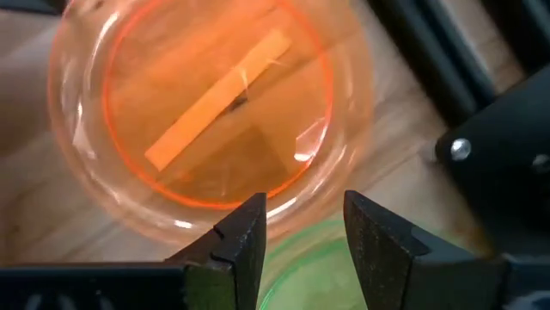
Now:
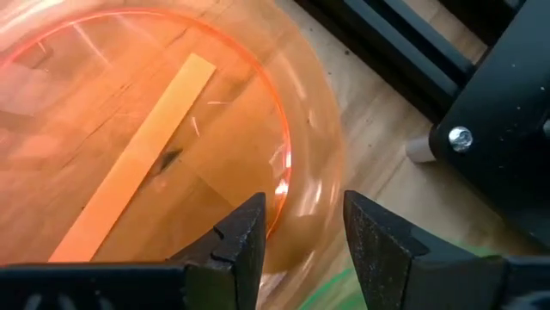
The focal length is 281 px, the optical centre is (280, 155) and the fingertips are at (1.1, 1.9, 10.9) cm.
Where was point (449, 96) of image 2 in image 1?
[465, 115]
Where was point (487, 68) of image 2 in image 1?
[506, 100]
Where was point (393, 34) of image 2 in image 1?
[436, 51]
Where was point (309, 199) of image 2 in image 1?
[330, 164]
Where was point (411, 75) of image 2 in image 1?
[441, 89]
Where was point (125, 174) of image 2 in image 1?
[205, 109]
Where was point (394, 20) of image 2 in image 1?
[443, 39]
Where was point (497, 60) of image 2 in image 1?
[518, 96]
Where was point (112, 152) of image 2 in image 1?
[200, 89]
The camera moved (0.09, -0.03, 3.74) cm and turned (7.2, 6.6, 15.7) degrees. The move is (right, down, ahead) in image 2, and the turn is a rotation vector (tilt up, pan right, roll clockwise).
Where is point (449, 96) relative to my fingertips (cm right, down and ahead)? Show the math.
Same point in image 1: (465, 115)
Lens distortion: small
Without the rotation = (465, 115) rotated by (-7.2, -6.6, -15.7) degrees = (408, 111)
Parallax in x = 408 − 449 = -41 px
Pixels from centre = 408 − 280 = 128 px
Depth = (focal length × move right − pixels from centre × move ahead) ÷ parallax = (281 × 0.09 − 128 × 3.74) ÷ (-41) = (25.29 − 478.72) ÷ (-41) = -453.43 ÷ (-41) = 11.1 cm
Right of the camera = (x − centre x) × depth ÷ focal length = (449 − 280) × 11.1 ÷ 281 = 6.7 cm
Down from the camera = (y − centre y) × depth ÷ focal length = (96 − 155) × 11.1 ÷ 281 = -2.3 cm
Offset = (right, down, depth) − fingertips = (6.7, -2.3, 11.1) − (1.1, 1.9, 10.9) = (5.6, -4.2, 0.2) cm
Between the fingers? no
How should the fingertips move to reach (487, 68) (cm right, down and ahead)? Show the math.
Same point in image 1: (506, 100)
Lens distortion: small
Without the rotation = (506, 100) rotated by (-7.2, -6.6, -15.7) degrees = (436, 90)
Parallax in x = 436 − 487 = -51 px
Pixels from centre = 436 − 280 = 156 px
Depth = (focal length × move right − pixels from centre × move ahead) ÷ parallax = (281 × 0.09 − 156 × 3.74) ÷ (-51) = (25.29 − 583.44) ÷ (-51) = -558.15 ÷ (-51) = 10.9 cm
Right of the camera = (x − centre x) × depth ÷ focal length = (487 − 280) × 10.9 ÷ 281 = 8.0 cm
Down from the camera = (y − centre y) × depth ÷ focal length = (68 − 155) × 10.9 ÷ 281 = -3.4 cm
Offset = (right, down, depth) − fingertips = (8.0, -3.4, 10.9) − (1.1, 1.9, 10.9) = (6.9, -5.3, 0.0) cm
Between the fingers? no
